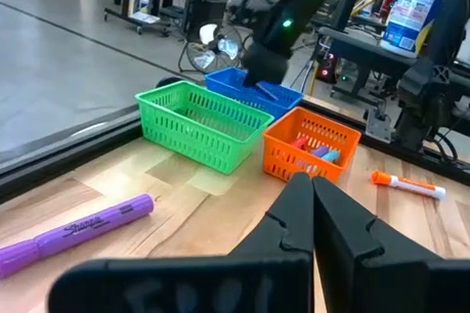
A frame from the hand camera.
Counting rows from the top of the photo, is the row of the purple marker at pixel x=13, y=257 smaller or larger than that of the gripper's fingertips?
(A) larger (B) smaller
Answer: (A) larger
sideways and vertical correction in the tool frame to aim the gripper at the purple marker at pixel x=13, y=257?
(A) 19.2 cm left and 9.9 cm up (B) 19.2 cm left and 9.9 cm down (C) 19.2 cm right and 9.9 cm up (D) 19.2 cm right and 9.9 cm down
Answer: (B) 19.2 cm left and 9.9 cm down
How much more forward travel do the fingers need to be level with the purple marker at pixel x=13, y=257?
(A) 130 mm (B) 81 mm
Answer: (B) 81 mm
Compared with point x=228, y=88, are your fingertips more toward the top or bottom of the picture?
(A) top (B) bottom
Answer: (B) bottom
